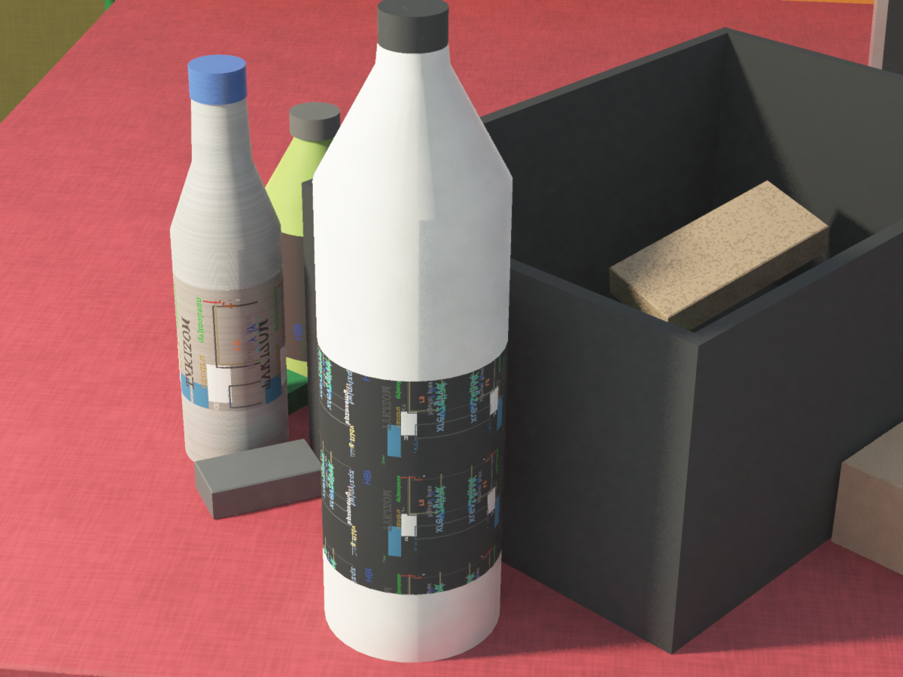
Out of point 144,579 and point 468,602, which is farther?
point 144,579

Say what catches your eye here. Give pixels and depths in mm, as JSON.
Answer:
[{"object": "bottle", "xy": [412, 352], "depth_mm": 761}, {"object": "box", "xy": [720, 258], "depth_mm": 1063}]

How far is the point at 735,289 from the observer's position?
3.465 feet

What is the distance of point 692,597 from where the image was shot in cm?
84.4

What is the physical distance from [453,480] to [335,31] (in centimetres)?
97.3

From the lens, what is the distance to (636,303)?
1059 mm

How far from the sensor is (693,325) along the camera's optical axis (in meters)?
1.052

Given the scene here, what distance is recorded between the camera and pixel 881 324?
895 mm

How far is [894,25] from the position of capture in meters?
1.404

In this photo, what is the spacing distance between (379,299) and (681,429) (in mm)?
153

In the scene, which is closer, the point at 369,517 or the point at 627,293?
the point at 369,517

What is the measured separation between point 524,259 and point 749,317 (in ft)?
0.988

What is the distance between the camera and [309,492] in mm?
963

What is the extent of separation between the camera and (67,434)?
3.356 feet

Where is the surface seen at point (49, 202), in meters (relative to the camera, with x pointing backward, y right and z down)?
(-1.321, -0.304, -0.103)

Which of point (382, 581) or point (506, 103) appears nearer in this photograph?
point (382, 581)

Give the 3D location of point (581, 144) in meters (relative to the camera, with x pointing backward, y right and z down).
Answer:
(-1.081, 0.080, -0.120)

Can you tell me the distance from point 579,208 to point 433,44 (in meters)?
0.387
